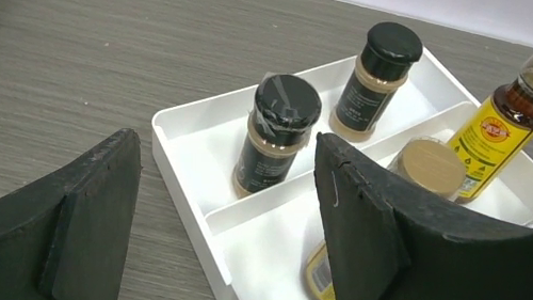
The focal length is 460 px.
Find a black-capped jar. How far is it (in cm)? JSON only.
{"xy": [284, 116], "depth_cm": 27.0}
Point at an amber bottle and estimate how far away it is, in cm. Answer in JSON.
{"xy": [510, 117], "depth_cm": 29.5}
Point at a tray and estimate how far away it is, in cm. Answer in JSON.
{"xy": [256, 234], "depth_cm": 32.9}
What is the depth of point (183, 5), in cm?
48.9
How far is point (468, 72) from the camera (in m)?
0.482
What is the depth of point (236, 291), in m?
0.270
